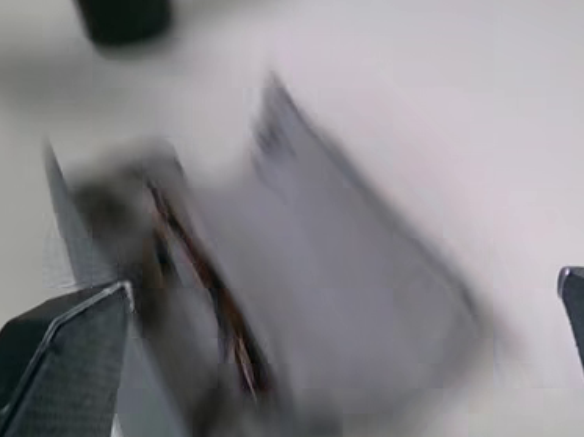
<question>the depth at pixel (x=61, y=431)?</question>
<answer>7.0 centimetres</answer>
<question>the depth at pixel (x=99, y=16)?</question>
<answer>40.6 centimetres</answer>
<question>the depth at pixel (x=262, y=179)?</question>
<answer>29.9 centimetres</answer>
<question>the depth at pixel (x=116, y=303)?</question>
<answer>9.3 centimetres</answer>
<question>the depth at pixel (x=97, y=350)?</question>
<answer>8.4 centimetres</answer>
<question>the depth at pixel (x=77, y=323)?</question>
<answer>7.7 centimetres</answer>
